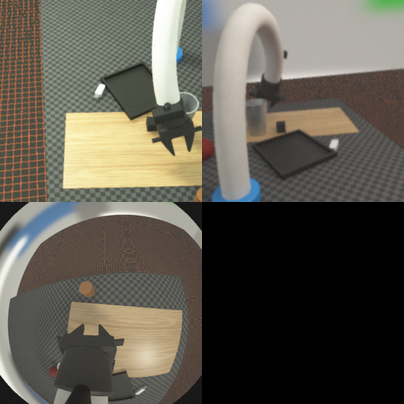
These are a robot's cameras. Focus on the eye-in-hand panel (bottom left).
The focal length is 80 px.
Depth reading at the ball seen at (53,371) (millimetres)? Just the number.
172
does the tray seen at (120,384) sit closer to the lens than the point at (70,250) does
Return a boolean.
true
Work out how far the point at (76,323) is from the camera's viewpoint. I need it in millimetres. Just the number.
239
